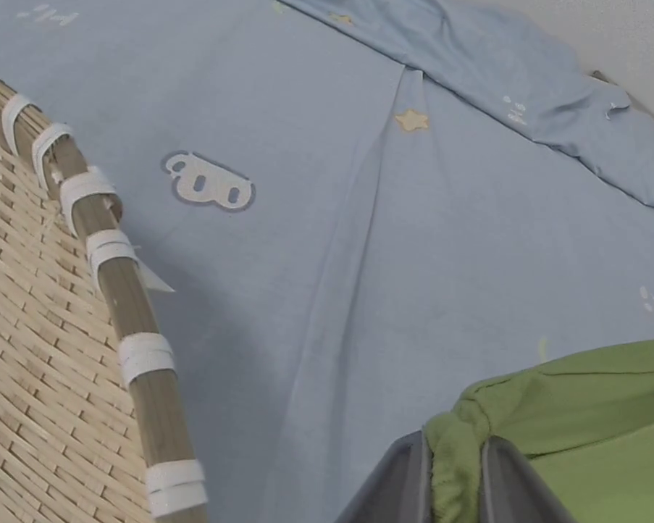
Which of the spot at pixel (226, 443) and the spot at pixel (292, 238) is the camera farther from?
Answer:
The spot at pixel (292, 238)
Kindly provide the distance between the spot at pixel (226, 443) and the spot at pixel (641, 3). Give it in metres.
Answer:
1.716m
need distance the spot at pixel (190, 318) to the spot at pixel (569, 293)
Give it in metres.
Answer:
0.252m
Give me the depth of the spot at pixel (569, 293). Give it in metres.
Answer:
0.244m
